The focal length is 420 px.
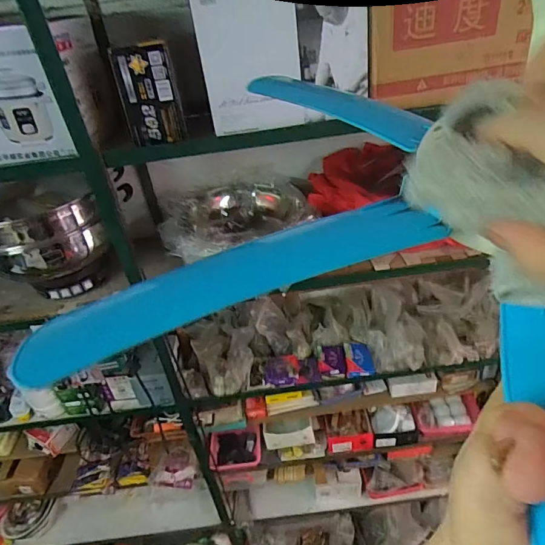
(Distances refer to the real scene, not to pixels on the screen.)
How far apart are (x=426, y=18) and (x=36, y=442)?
1.80 metres

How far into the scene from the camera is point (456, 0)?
807 mm

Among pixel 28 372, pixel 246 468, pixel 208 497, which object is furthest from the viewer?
pixel 208 497

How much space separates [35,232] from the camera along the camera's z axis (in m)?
1.10

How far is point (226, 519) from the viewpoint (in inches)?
72.20

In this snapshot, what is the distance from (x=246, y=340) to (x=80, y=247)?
1.935 feet

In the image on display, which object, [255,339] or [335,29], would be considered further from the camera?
[255,339]

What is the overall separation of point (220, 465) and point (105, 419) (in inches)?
17.74

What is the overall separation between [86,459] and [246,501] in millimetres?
684

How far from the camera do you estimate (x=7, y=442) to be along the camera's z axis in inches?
64.00

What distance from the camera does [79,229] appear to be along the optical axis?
3.630ft

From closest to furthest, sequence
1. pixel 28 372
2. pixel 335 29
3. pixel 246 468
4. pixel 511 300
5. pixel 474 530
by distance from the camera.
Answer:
pixel 474 530 < pixel 511 300 < pixel 335 29 < pixel 28 372 < pixel 246 468

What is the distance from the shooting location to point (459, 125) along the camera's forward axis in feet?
0.58

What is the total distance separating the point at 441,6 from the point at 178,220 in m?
0.77

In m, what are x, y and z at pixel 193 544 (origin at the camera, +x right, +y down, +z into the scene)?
(-0.384, 1.322, 2.055)

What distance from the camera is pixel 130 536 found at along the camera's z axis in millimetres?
2043

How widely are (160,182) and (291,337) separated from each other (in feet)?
2.17

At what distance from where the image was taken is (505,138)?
0.15 m

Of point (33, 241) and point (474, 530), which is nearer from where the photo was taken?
point (474, 530)

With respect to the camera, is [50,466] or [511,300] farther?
[50,466]

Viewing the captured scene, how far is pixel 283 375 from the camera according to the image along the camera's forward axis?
1326mm

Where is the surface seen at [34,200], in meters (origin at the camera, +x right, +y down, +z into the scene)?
(-0.712, -0.214, 1.264)

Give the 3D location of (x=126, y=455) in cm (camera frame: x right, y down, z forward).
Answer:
(-52.9, 66.2, 152.9)
